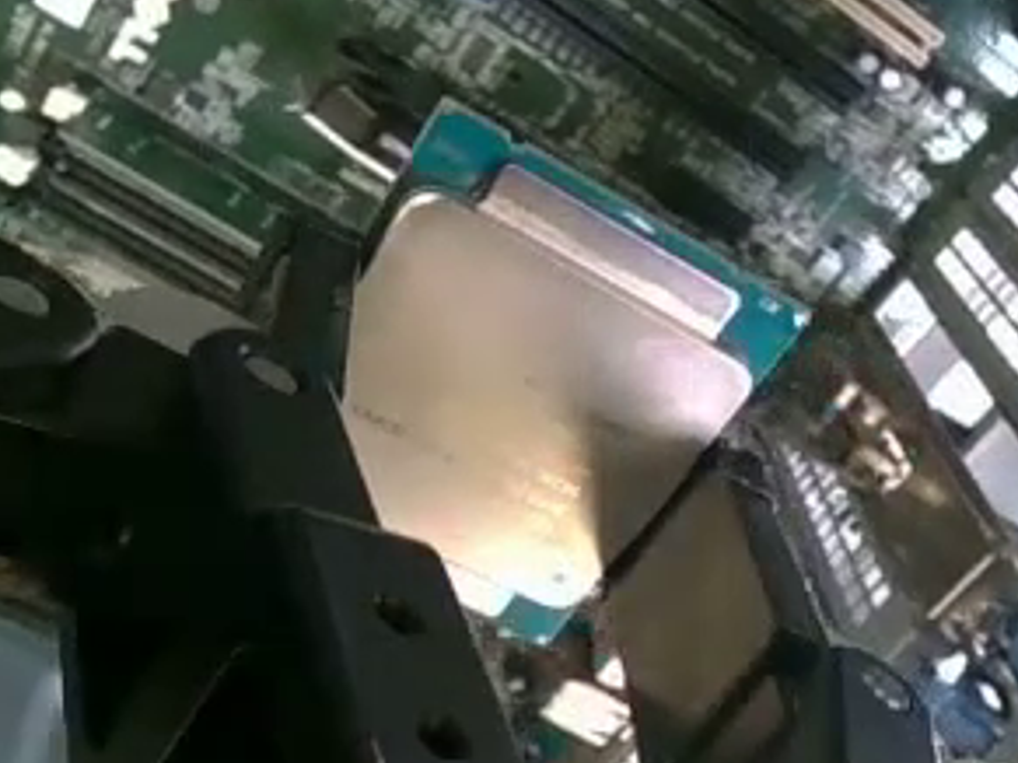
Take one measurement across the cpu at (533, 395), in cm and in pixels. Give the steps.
Physical size ≈ 4.0 cm
Edges: (355, 288), (676, 481)
Size in the image = √((676 - 355)² + (481 - 288)²) = 375 px
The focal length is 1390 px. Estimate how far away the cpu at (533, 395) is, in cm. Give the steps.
Distance from the camera = focal length × physical size / size in the image = 1390 × 4.0 / 375 = 14.8 cm
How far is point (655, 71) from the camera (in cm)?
33.4
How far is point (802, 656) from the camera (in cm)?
12.3
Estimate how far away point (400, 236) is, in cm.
13.4
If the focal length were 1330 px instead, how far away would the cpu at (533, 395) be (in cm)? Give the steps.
Distance from the camera = focal length × physical size / size in the image = 1330 × 4.0 / 375 = 14.2 cm
